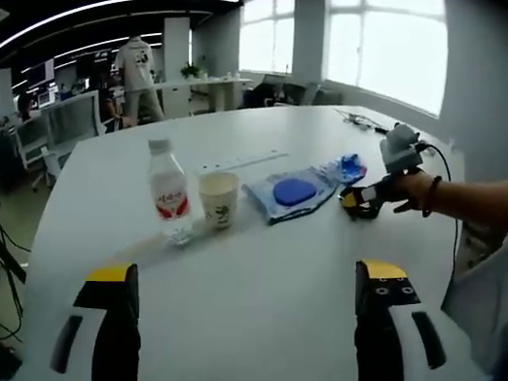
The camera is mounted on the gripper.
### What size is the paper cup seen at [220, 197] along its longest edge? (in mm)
98 mm

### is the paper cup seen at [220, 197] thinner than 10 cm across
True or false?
True

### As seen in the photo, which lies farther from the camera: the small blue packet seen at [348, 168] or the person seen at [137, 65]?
The person

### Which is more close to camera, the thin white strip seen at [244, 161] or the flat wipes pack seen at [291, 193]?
The flat wipes pack

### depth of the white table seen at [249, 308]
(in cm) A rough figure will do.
23 cm

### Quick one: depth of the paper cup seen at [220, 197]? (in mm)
312 mm

